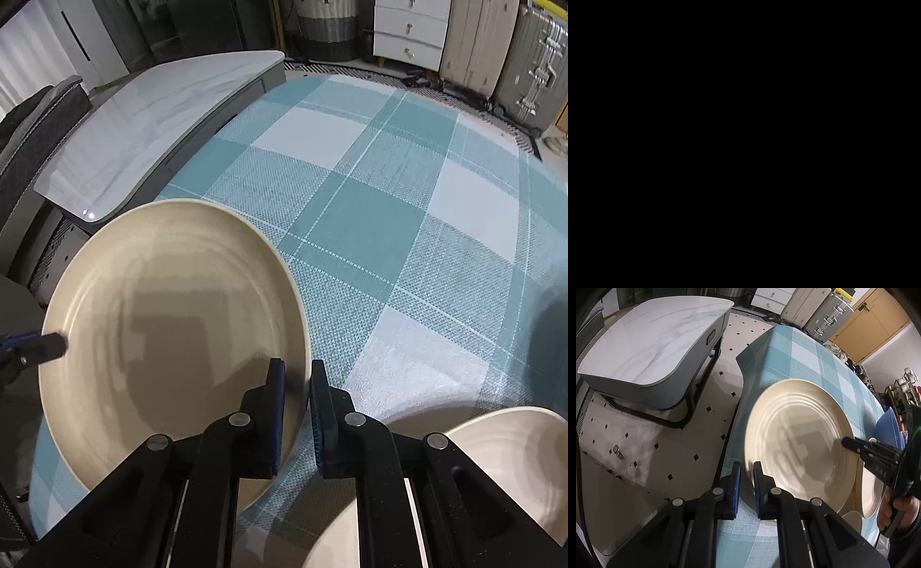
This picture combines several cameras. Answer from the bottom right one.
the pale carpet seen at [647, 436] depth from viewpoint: 47cm
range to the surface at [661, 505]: 41cm
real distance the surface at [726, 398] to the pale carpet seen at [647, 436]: 42cm
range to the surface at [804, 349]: 24cm
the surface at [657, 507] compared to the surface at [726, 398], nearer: the surface at [657, 507]
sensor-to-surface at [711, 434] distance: 57cm
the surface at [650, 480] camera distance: 43cm
